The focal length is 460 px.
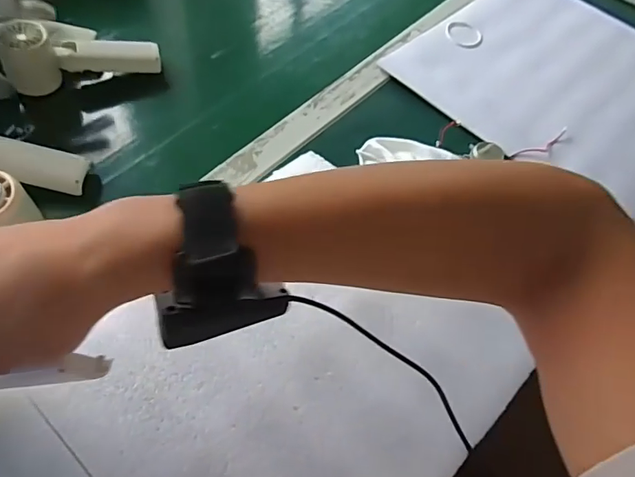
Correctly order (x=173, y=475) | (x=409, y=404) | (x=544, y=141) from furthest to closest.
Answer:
(x=544, y=141), (x=409, y=404), (x=173, y=475)

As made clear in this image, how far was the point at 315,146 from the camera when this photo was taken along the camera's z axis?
518 millimetres

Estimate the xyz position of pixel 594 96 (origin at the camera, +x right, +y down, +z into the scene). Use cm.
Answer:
(31.9, -15.9, 60.5)

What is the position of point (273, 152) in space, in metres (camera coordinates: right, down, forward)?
(-0.050, -0.087, 0.508)

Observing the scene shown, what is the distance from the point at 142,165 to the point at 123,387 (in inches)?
10.17

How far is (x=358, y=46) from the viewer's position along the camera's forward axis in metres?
0.660

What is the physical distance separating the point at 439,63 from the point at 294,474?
1.648 ft

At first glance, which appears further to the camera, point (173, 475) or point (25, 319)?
point (173, 475)

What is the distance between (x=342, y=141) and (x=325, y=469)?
0.345 m

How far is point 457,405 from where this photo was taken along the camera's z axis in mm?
343

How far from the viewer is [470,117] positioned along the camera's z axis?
22.08 inches

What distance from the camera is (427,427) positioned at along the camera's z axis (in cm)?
31.9

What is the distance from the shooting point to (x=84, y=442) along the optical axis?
292 millimetres

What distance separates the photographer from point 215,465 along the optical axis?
11.55 inches

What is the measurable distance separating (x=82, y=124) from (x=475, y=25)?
52.0 cm

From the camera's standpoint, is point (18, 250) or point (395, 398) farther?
point (395, 398)

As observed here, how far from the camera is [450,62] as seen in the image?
1.991 ft

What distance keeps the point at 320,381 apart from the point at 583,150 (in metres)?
0.407

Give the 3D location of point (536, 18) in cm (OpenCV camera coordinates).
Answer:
(28.0, -27.8, 68.1)

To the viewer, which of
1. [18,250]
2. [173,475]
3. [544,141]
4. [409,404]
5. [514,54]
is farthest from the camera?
[514,54]

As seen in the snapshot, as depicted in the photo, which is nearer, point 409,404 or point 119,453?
point 119,453

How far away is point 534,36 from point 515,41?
0.028 meters

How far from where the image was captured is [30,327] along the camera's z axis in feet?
0.636
